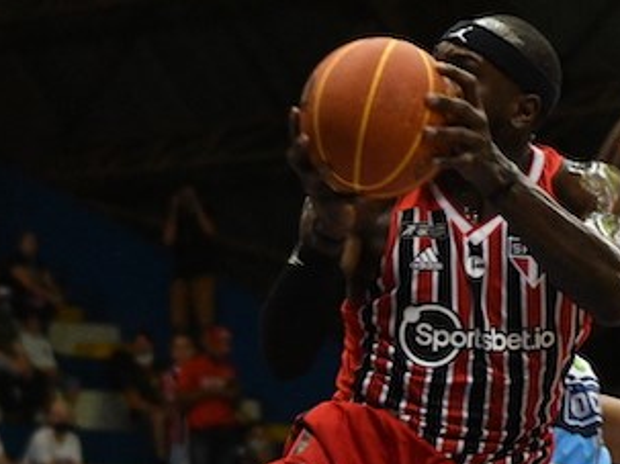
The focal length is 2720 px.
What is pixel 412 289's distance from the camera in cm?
531

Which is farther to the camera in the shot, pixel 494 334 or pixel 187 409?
pixel 187 409

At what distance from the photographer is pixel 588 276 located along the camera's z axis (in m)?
4.96

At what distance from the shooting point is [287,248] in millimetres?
23526

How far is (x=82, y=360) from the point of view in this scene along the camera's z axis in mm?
21442

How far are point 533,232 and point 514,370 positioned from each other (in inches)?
19.5

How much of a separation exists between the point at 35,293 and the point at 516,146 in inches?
627

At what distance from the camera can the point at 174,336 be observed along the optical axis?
70.8 feet

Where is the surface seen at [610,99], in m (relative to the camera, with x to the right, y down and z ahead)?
(2.24, -0.99, 20.24)

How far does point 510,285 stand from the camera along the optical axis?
530 centimetres

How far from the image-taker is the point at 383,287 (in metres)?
5.34

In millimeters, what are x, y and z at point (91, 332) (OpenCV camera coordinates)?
(-1750, 801, 22015)

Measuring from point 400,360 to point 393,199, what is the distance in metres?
0.32

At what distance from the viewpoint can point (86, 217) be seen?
22808mm

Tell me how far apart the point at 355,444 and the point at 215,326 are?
16293 millimetres

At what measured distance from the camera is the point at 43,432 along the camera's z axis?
18604 millimetres

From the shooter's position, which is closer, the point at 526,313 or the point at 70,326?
the point at 526,313

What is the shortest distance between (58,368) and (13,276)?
879 millimetres

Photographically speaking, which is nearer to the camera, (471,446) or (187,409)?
(471,446)

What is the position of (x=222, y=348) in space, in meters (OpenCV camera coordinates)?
(-0.64, 0.86, 20.11)

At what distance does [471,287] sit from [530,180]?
32 cm
